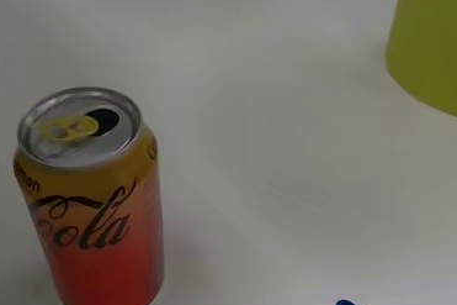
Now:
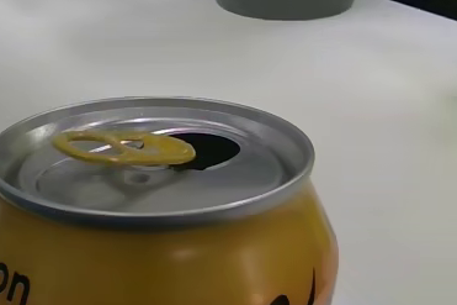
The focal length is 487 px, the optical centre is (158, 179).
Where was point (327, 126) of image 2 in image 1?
[275, 63]
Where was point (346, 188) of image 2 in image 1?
[273, 109]
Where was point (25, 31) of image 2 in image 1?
out of view
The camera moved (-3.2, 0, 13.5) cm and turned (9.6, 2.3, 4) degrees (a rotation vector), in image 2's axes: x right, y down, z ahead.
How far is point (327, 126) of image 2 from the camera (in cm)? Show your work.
In image 1: (275, 63)
Lens distortion: small
Corrected for the turn = (275, 63) rotated by (-9.6, -2.3, -4) degrees = (246, 140)
Parallax in x = 246 - 327 = -81 px
Pixels from centre = 246 - 158 = 88 px
Depth = (focal length * move right - pixels from centre * move ahead) / parallax = (487 * (-3.2) - 88 * 13.5) / (-81) = (-1558.4 - 1188) / (-81) = -2746.4 / (-81) = 33.9 cm
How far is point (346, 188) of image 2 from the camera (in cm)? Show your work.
In image 1: (273, 109)
Lens distortion: small
Corrected for the turn = (273, 109) rotated by (-9.6, -2.3, -4) degrees = (249, 184)
Parallax in x = 249 - 346 = -97 px
Pixels from centre = 249 - 158 = 91 px
Depth = (focal length * move right - pixels from centre * move ahead) / parallax = (487 * (-3.2) - 91 * 13.5) / (-97) = (-1558.4 - 1228.5) / (-97) = -2786.9 / (-97) = 28.7 cm
